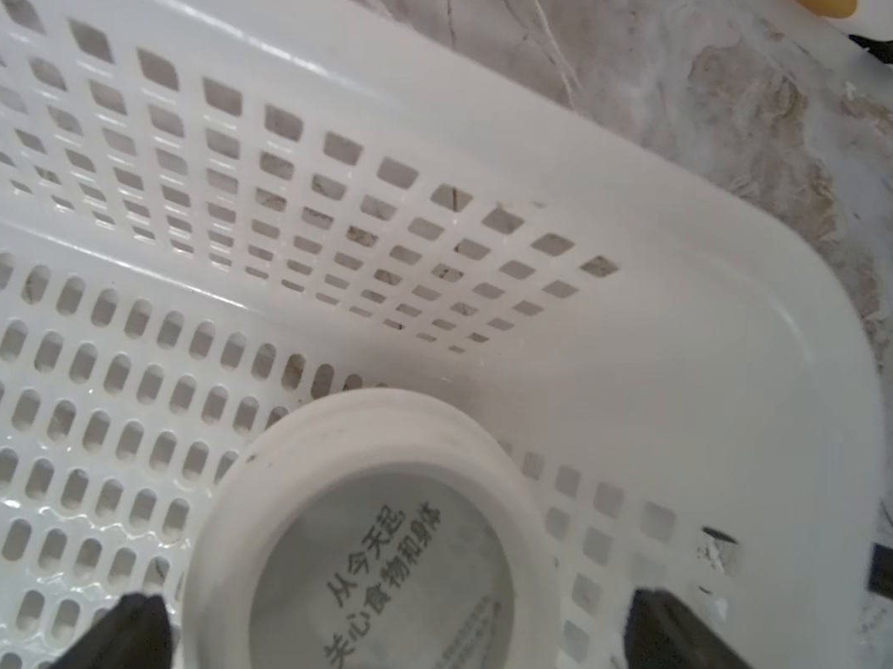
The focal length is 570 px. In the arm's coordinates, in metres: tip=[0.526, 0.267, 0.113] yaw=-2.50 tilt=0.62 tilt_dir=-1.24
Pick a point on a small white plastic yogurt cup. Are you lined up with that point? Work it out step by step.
Small white plastic yogurt cup: pixel (371, 586)
Going straight down, the gripper lands at: (388, 590)
Gap right in the picture ≈ -0.002 m
Gap up in the picture ≈ 0.000 m
Picture right, in the arm's axes = (cos(yaw), sin(yaw)) = (cos(-2.50), sin(-2.50)) = (-0.801, -0.598)
Picture up, in the arm's axes = (-sin(yaw), cos(yaw)) = (0.598, -0.801)
Move = gap right * picture right + gap up * picture up = -0.002 * (-0.801, -0.598) + 0.000 * (0.598, -0.801) = (0.002, 0.001) m
New position = tip + move = (0.526, 0.267) + (0.002, 0.001) = (0.528, 0.268) m
Length of the move = sqrt(0.002^2 + 0.001^2) = 0.002 m
Lined up (within 0.02 m)? 0.002 < 0.02, so yes
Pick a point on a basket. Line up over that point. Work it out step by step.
Basket: pixel (45, 193)
Going straight down, the gripper lands at: (388, 590)
Gap right in the picture ≈ -0.082 m
Gap up in the picture ≈ 0.081 m
Picture right, in the arm's axes = (cos(yaw), sin(yaw)) = (cos(-2.50), sin(-2.50)) = (-0.801, -0.598)
Picture up, in the arm's axes = (-sin(yaw), cos(yaw)) = (0.598, -0.801)
Move = gap right * picture right + gap up * picture up = -0.082 * (-0.801, -0.598) + 0.081 * (0.598, -0.801) = (0.114, -0.016) m
New position = tip + move = (0.526, 0.267) + (0.114, -0.016) = (0.640, 0.251) m
Length of the move = sqrt(0.114^2 + (-0.016)^2) = 0.115 m
Lined up before moving (within 0.02 m)? 0.115 >= 0.02, so no
